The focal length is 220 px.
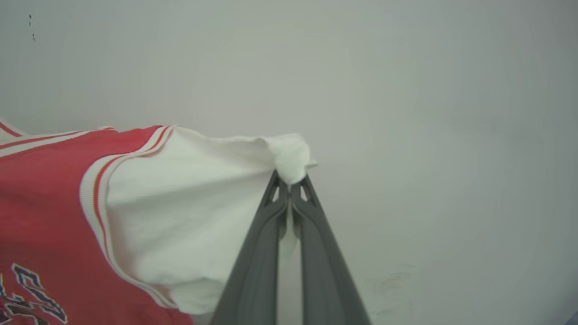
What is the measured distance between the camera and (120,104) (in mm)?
335

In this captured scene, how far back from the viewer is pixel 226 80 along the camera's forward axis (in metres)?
0.33

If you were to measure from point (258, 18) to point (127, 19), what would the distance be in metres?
0.19

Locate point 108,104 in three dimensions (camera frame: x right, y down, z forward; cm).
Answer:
(-28.0, -8.7, 33.5)

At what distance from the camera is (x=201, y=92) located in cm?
33.5

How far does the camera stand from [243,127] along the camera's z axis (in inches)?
13.85

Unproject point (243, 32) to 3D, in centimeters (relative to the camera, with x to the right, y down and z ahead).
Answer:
(-6.3, -18.1, 31.0)

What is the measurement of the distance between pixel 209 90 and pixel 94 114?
0.625ft

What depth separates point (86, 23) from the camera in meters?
0.30

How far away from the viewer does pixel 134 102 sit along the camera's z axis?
336mm

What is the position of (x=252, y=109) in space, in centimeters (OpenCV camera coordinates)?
(-5.5, -7.9, 34.4)

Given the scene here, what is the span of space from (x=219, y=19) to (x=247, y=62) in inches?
2.66

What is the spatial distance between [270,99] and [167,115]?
16.2 cm

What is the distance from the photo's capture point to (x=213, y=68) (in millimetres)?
325

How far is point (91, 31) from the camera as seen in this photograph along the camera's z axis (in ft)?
0.99

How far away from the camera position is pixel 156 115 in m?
0.34

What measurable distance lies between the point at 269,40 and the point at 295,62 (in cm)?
4.8

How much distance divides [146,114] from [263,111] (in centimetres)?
18.2
